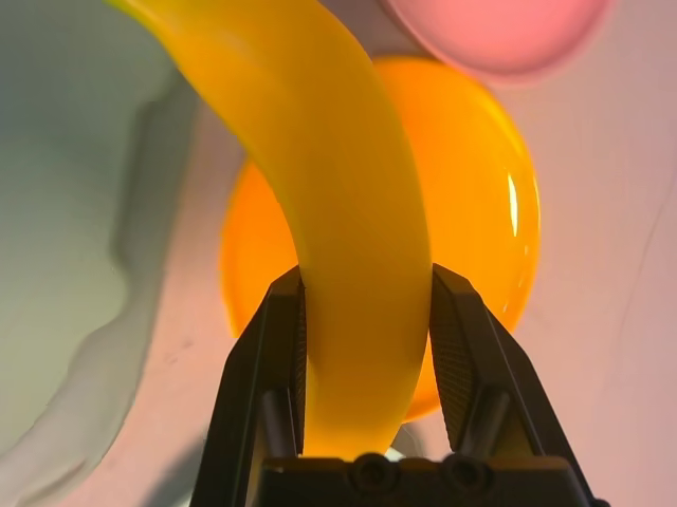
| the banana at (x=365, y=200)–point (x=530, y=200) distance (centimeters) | 20 |
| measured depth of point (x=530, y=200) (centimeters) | 26 |
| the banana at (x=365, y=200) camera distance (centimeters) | 10 |
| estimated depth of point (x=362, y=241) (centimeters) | 10 |
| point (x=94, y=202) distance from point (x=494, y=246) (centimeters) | 22 |
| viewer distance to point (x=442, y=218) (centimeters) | 25 |
